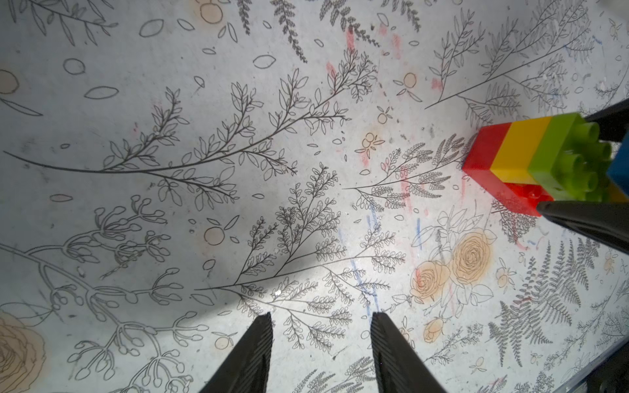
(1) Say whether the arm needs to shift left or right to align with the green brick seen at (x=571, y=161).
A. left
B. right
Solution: B
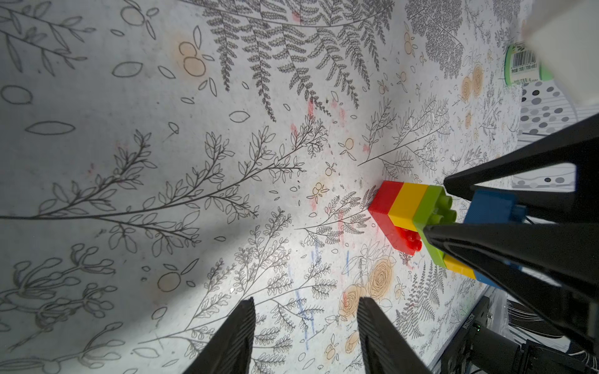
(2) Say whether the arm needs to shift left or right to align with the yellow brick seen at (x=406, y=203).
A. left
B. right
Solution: B
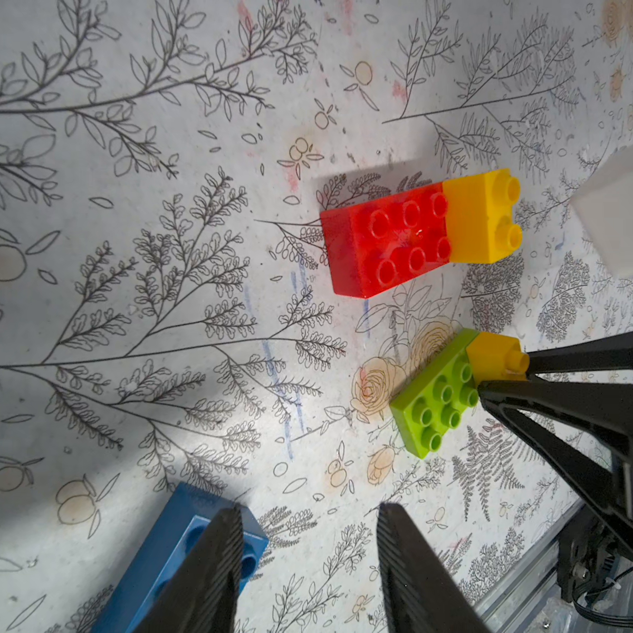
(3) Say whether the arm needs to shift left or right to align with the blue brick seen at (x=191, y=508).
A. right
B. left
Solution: B
